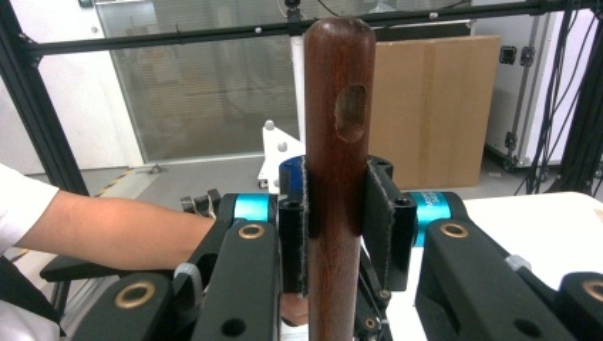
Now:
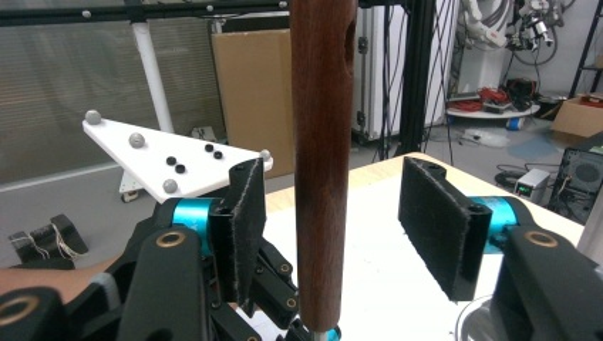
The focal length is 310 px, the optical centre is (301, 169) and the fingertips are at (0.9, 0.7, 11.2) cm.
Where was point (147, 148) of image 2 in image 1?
[286, 152]
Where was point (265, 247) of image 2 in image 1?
[368, 270]
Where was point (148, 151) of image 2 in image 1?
[287, 154]
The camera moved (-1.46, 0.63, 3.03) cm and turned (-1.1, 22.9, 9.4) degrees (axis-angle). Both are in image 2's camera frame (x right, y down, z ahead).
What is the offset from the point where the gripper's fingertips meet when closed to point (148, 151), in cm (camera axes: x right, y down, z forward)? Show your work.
In image 1: (287, 154)
Lens distortion: small
Corrected for the turn = (287, 154) rotated by (1.1, -22.9, -9.4) degrees = (151, 160)
Shift in y = 160 - 151 = 9 px, too small to triangulate
Estimated depth ≈ 14.3 cm
Right of the camera = (x - centre x) · depth / focal length = (148 - 301) · 14.3 / 310 = -7.1 cm
Down from the camera = (y - centre y) · depth / focal length = (151 - 169) · 14.3 / 310 = -0.8 cm
Offset = (right, down, depth) - fingertips = (-7.1, -0.8, 14.3) - (0.9, 0.7, 11.2) = (-8.0, -1.5, 3.1) cm
Is that point where the fingertips would close? no
